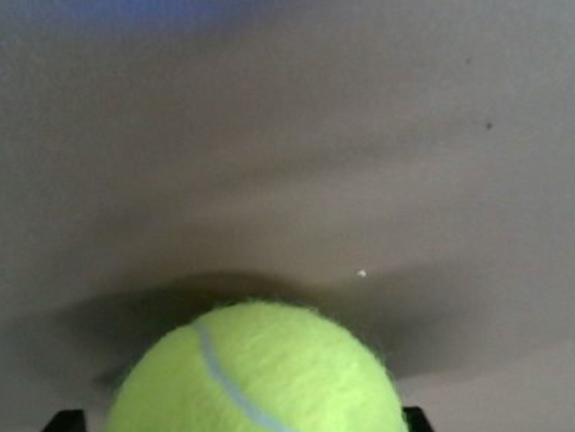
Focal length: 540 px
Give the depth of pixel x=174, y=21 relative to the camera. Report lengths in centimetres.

9.2

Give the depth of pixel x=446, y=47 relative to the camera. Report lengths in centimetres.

10.2

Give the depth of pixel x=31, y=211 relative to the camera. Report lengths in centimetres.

11.1

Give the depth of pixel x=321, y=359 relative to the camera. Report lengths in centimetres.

10.7

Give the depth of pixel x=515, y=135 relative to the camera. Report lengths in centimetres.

11.5

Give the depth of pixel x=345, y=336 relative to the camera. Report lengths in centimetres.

11.9

